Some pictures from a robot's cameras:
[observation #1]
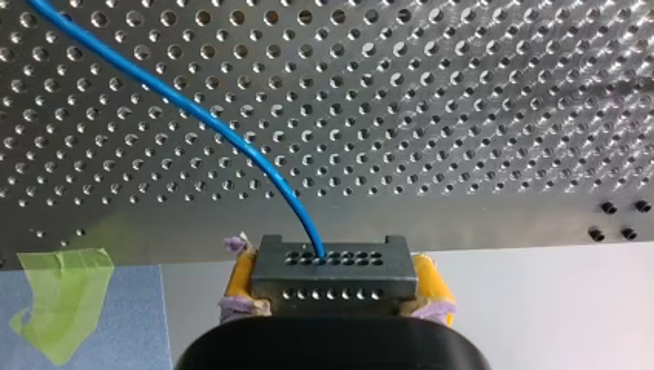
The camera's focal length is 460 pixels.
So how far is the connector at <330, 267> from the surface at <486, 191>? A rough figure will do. Measured in 3D, the distance from the connector at <330, 267> to the surface at <486, 191> is 0.27 m.
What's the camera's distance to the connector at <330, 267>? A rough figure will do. The camera depth at the connector at <330, 267> is 0.13 m.
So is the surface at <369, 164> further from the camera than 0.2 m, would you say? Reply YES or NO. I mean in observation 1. YES
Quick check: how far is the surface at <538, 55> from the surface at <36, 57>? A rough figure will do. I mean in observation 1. Taking depth into account, the surface at <538, 55> and the surface at <36, 57> are 0.32 m apart.
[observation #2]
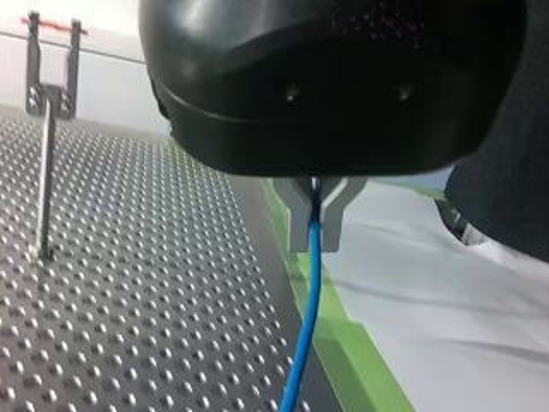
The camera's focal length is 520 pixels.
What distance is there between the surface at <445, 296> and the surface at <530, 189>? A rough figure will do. The 3D distance between the surface at <445, 296> and the surface at <530, 189> comes to 0.26 m.
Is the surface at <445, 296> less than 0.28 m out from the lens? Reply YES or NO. NO
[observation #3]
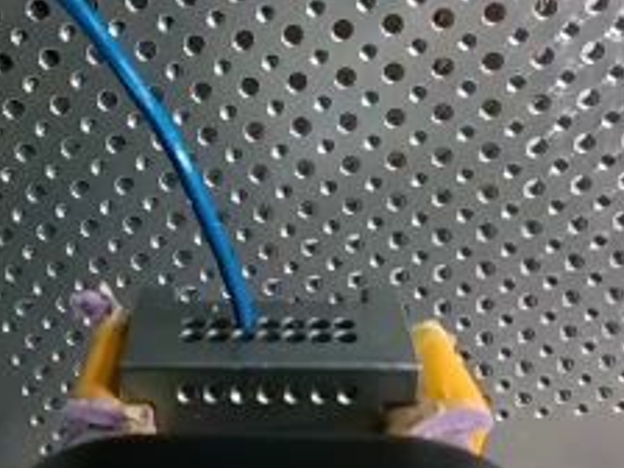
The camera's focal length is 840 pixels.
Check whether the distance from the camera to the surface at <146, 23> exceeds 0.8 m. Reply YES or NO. NO
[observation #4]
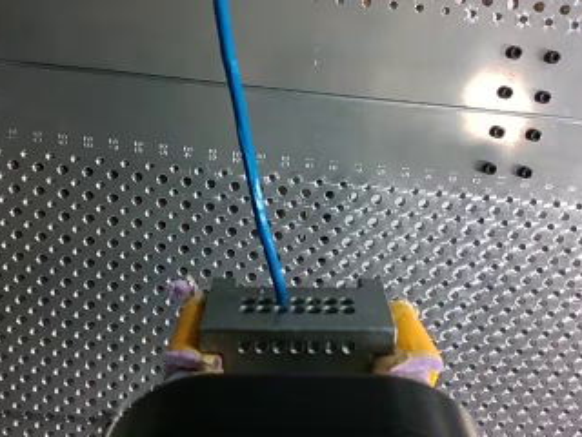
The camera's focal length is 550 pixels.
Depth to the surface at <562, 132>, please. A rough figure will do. From the lens, the surface at <562, 132> is about 0.44 m away.
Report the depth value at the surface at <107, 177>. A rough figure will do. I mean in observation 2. The surface at <107, 177> has a depth from the camera of 0.56 m.
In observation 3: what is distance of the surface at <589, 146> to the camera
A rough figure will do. The camera sees the surface at <589, 146> at a depth of 0.37 m.
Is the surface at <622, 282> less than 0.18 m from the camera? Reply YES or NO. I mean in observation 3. NO
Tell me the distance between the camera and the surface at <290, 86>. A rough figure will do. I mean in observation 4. The distance between the lens and the surface at <290, 86> is 0.43 m.
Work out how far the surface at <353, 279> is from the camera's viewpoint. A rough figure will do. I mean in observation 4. The surface at <353, 279> appears at a camera distance of 0.48 m.
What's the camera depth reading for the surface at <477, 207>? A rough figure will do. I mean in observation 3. The surface at <477, 207> lies at roughly 0.38 m from the camera.
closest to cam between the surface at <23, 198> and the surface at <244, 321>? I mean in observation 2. Between the surface at <23, 198> and the surface at <244, 321>, the one more in the foreground is the surface at <244, 321>.
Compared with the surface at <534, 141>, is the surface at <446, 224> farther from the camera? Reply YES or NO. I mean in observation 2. YES
